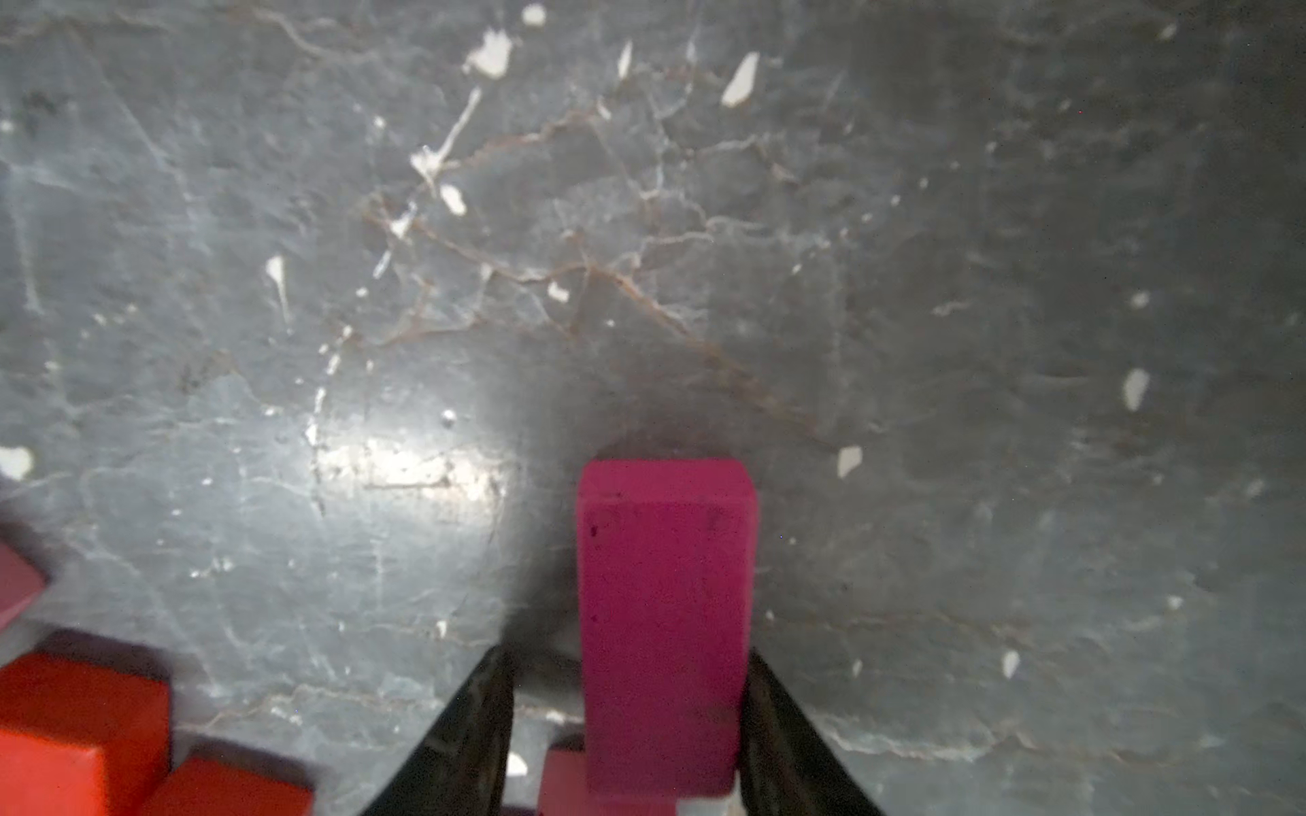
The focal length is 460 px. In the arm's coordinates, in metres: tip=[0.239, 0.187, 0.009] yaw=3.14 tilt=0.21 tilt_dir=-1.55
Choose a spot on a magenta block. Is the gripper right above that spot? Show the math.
Magenta block: pixel (663, 602)
Where the gripper would land: (632, 669)
Offset right in the picture: about 0.005 m
Offset up in the picture: about 0.025 m
Picture right, in the arm's axes = (cos(yaw), sin(yaw)) = (cos(3.14), sin(3.14)) = (-1.000, 0.002)
Picture up, in the arm's axes = (-sin(yaw), cos(yaw)) = (-0.002, -1.000)
Move = offset right * picture right + offset up * picture up = 0.005 * (-1.000, 0.002) + 0.025 * (-0.002, -1.000) = (-0.005, -0.025) m
New position = tip + move = (0.239, 0.187) + (-0.005, -0.025) = (0.234, 0.162) m
Length of the move = sqrt((-0.005)^2 + (-0.025)^2) = 0.025 m
Lined up (within 0.02 m)? 0.025 >= 0.02, so no
